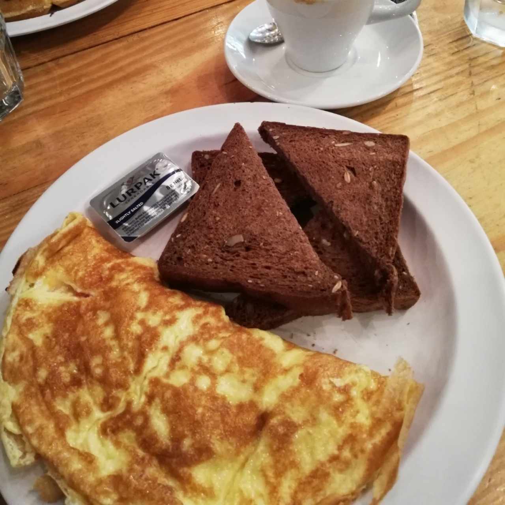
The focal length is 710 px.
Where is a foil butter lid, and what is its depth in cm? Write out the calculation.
Position in the image: (144, 197)
Edges: (103, 220), (185, 173)
Size in the image = sqrt((185 - 103)^2 + (220 - 173)^2) = 95 px
Actual size: about 4.8 cm
Distance = focal length * actual size / size in the image = 710 * 4.8 / 95 = 35.9 cm
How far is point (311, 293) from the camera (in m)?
0.318
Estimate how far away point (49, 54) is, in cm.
44.2
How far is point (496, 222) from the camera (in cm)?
35.5
